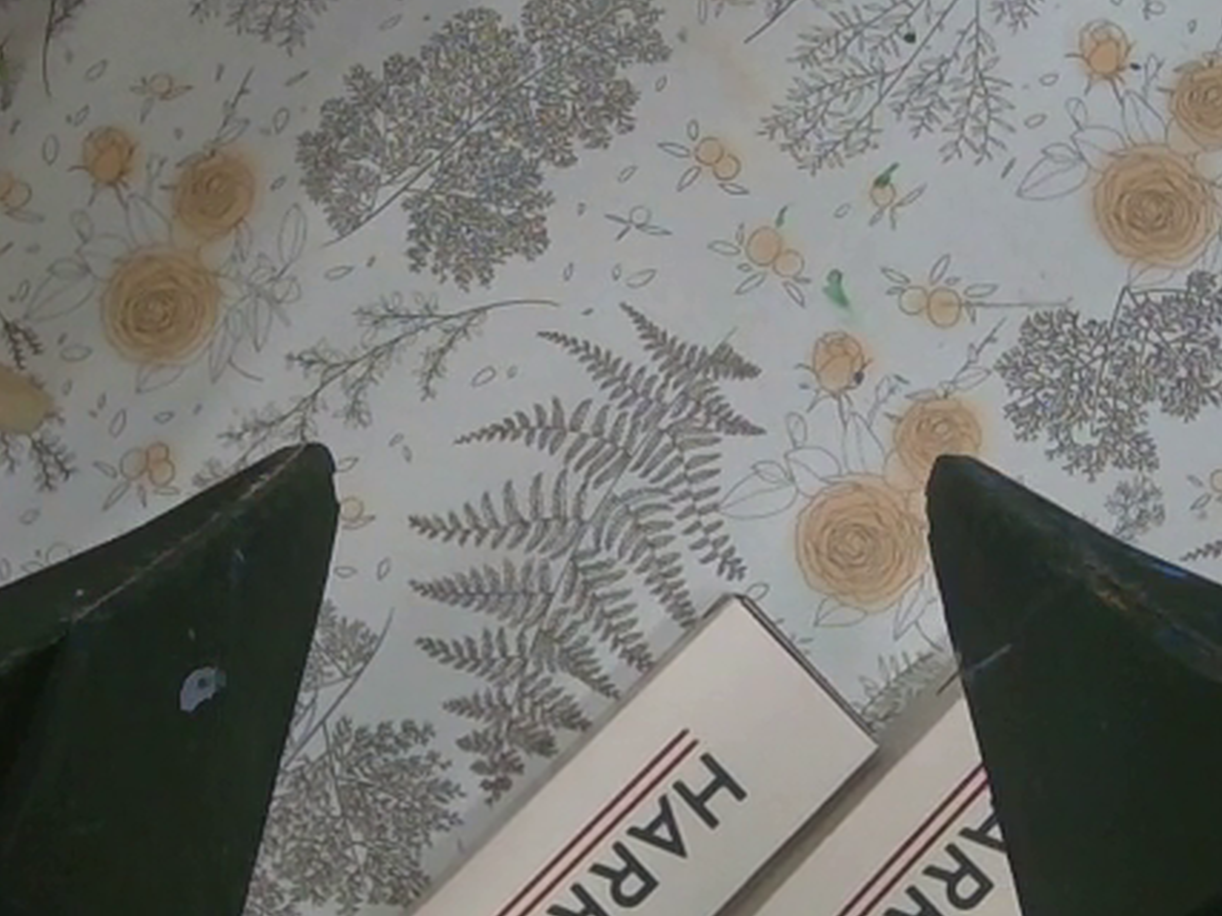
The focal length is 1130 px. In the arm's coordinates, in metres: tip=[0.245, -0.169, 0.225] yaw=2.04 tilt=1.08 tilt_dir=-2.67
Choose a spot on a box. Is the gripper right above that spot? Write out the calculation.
Box: pixel (722, 754)
Going straight down, the gripper lands at: (637, 533)
Offset right in the picture ~ 0.024 m
Offset up in the picture ~ -0.061 m
Picture right, in the arm's axes = (cos(yaw), sin(yaw)) = (cos(2.04), sin(2.04)) = (-0.452, 0.892)
Picture up, in the arm's axes = (-sin(yaw), cos(yaw)) = (-0.892, -0.452)
Move = offset right * picture right + offset up * picture up = 0.024 * (-0.452, 0.892) + (-0.061) * (-0.892, -0.452) = (0.044, 0.049) m
New position = tip + move = (0.245, -0.169) + (0.044, 0.049) = (0.289, -0.120) m
Length of the move = sqrt(0.044**2 + 0.049**2) = 0.066 m
Lined up (within 0.02 m)? 0.066 >= 0.02, so no
